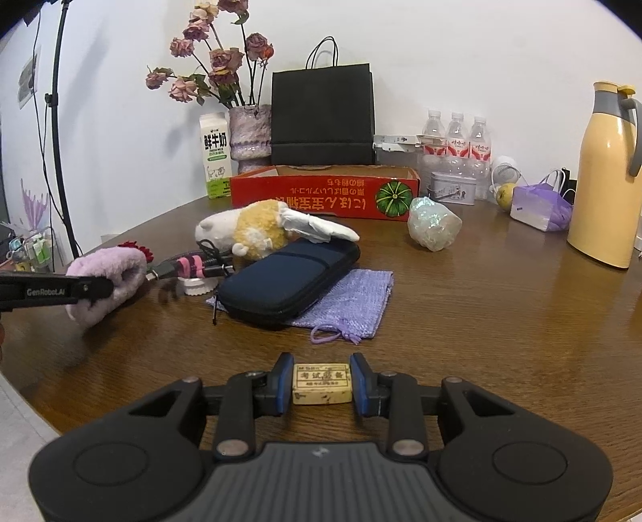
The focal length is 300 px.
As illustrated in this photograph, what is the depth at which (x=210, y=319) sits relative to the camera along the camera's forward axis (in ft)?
0.74

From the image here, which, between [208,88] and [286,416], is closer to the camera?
[286,416]

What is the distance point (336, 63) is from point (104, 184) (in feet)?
3.48

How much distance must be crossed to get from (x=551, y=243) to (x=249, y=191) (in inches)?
20.68

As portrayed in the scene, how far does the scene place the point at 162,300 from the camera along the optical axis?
0.830 feet

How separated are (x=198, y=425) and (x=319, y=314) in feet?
0.47

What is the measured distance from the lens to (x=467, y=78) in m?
0.56

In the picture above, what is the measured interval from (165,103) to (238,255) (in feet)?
2.96

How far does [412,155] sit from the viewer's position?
0.61 m

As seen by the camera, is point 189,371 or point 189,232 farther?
point 189,232

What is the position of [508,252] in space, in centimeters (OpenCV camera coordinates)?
(25.1, -5.1, 34.3)

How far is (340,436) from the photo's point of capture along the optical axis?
13.3cm

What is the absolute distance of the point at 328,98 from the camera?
59.1 cm

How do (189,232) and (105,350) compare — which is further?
(189,232)

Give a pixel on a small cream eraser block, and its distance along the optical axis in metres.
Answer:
[322, 384], 0.134 metres

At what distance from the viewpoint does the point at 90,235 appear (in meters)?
1.14

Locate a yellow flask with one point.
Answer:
(608, 177)

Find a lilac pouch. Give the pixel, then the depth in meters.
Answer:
(349,305), 0.220 meters

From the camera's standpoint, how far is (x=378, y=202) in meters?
0.45

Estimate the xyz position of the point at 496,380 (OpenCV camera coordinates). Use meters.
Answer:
(0.108, 0.056, 0.156)
